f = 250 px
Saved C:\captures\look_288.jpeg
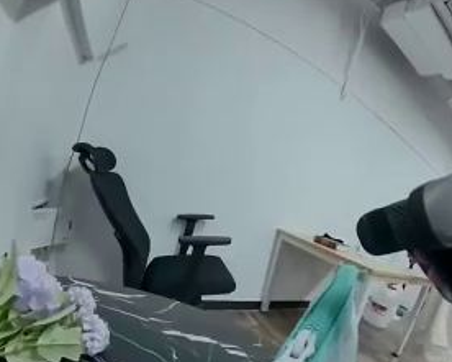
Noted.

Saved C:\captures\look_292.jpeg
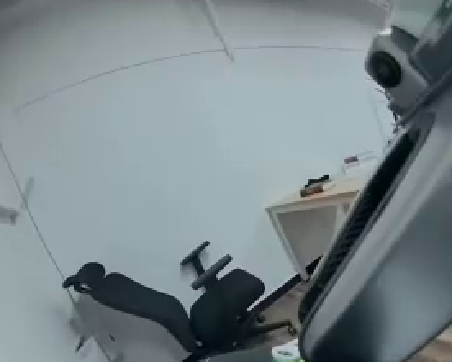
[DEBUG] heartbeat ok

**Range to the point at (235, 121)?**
It's about 2.04 metres away.

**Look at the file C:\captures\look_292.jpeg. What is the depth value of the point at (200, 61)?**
I'd estimate 2.04 metres.

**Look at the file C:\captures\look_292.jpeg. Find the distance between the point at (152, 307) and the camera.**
About 1.19 metres.

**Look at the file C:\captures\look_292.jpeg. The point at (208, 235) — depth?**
Depth: 1.77 metres.

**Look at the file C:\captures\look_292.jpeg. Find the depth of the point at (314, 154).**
It's 2.32 metres away.

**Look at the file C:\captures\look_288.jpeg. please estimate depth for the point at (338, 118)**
About 2.09 metres.

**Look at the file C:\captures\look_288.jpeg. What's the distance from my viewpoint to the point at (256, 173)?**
Somewhere near 1.85 metres.

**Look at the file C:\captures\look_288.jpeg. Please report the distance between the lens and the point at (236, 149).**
The camera is 1.79 metres from the point at (236, 149).

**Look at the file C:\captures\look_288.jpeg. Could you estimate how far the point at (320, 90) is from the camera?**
I'd estimate 2.01 metres.

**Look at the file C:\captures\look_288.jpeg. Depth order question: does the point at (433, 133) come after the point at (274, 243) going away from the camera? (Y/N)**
Y

